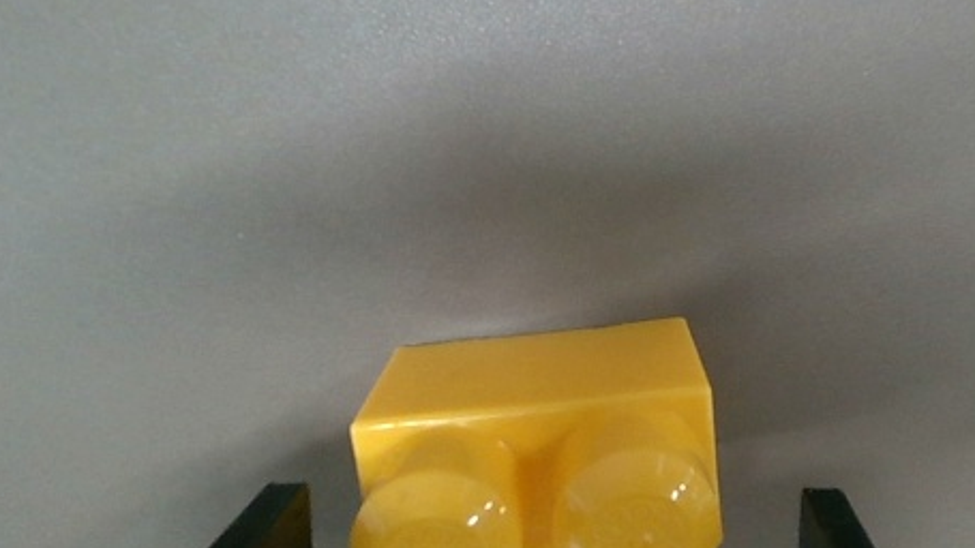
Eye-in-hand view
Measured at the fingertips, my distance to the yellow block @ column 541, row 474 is 3 centimetres.
